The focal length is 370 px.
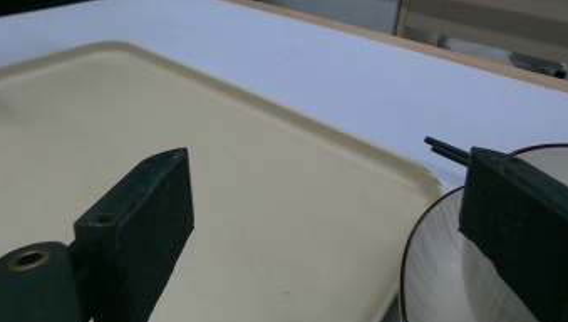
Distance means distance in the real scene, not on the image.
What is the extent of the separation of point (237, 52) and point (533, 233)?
1.219ft

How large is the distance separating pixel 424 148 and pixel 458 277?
12.3 cm

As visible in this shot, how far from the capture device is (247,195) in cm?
21.8

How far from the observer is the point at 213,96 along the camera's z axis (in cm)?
31.5

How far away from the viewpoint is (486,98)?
0.327m

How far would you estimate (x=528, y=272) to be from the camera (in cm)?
7.3

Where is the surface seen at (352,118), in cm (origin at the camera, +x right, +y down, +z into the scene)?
(5.6, -3.5, 29.5)

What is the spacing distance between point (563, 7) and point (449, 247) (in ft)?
4.305

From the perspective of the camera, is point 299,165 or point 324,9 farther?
point 324,9

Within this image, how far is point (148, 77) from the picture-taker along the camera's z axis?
34.2 cm

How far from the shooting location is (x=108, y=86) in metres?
0.329

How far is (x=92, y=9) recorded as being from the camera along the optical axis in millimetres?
526

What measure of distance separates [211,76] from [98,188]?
0.147m

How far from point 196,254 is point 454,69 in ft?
1.080

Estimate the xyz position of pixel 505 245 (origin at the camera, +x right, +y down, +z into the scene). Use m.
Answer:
(0.049, 0.019, 0.079)

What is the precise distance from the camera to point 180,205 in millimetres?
91

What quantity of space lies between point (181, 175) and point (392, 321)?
119 millimetres

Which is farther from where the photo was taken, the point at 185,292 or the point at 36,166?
the point at 36,166

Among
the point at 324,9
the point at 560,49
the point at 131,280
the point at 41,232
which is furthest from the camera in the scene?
the point at 324,9

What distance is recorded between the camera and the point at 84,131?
26.9cm

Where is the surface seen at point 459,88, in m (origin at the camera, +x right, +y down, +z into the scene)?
(0.170, -0.070, 0.343)

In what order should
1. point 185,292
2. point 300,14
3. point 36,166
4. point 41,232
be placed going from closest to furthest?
point 185,292 → point 41,232 → point 36,166 → point 300,14

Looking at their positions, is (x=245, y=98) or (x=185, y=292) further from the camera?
(x=245, y=98)
